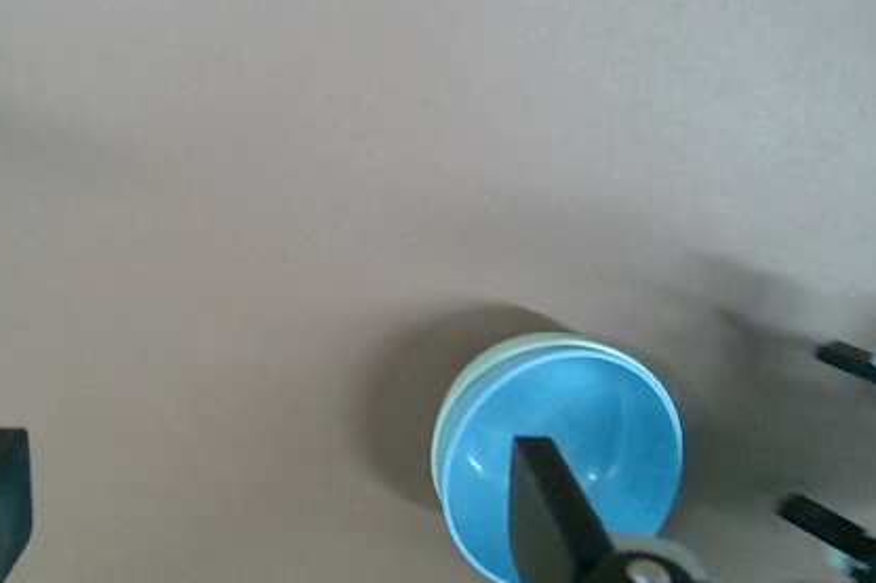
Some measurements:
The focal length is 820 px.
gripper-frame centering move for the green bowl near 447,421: 75 mm to the right; 91 mm down
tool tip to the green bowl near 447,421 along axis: 253 mm
